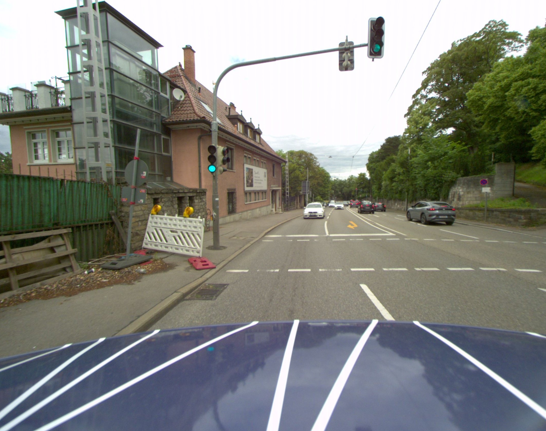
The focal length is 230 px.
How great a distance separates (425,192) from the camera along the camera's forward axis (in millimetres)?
24261

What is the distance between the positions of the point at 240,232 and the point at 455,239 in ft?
32.3

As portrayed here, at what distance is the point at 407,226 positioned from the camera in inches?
564

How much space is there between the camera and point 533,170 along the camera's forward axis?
2787 cm

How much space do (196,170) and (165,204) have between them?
4.93 meters

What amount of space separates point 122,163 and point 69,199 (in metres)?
6.64

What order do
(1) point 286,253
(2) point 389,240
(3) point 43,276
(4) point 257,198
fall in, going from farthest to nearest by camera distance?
(4) point 257,198 > (2) point 389,240 > (1) point 286,253 > (3) point 43,276

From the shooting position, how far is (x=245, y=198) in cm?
1887

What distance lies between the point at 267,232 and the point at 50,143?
10.9 metres

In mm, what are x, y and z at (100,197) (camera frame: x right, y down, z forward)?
(-3918, -436, 5823)

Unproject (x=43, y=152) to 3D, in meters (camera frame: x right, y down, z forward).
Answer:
(-10.98, -3.09, 12.40)

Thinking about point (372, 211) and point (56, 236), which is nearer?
point (56, 236)

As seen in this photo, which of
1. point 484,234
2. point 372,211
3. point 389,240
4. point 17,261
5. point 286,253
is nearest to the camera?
point 17,261

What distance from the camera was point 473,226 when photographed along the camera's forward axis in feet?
44.1

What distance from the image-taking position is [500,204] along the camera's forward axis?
13.5 meters

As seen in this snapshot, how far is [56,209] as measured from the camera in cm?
489

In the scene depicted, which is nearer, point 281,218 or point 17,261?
point 17,261

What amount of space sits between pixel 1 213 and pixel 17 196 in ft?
1.07

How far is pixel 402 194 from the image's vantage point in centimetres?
3368

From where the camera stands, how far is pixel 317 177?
174ft

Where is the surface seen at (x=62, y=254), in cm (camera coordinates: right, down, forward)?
(-390, 72, 489)

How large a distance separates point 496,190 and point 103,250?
902 inches

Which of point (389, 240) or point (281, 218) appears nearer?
point (389, 240)
